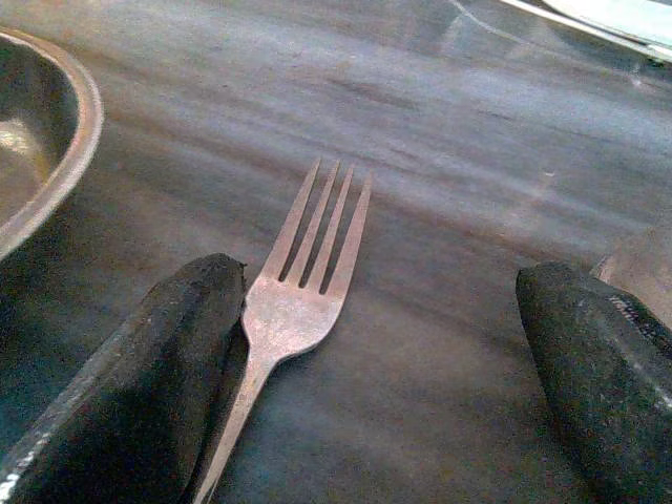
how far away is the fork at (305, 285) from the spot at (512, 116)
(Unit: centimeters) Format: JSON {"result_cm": 14.2}
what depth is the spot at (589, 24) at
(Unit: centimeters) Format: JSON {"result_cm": 24.3}
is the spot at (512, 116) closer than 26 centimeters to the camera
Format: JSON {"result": true}
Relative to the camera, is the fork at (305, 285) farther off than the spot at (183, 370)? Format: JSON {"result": true}
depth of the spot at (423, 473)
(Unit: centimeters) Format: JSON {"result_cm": 8.6}
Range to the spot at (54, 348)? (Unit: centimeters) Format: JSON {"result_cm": 9.3}
